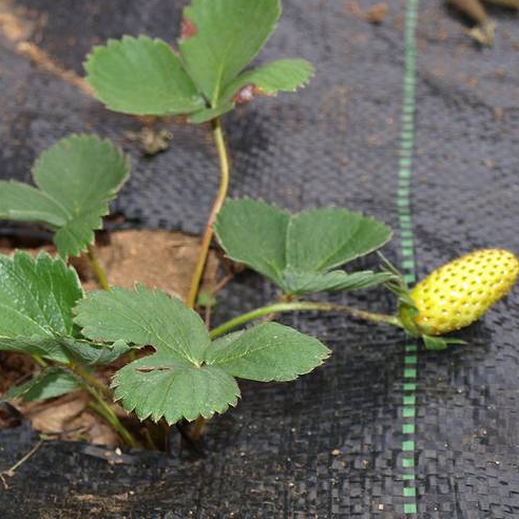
far object the green strawberry leaf at [188, 354] vs the leaf stalk at [213, 212]	The leaf stalk
the yellow unripe strawberry/the point at [293, 14] closer to camera	The yellow unripe strawberry
lens-to-strawberry plant at [246, 233] distance	44.8 cm
estimated depth of the point at [316, 178]	52.0 cm
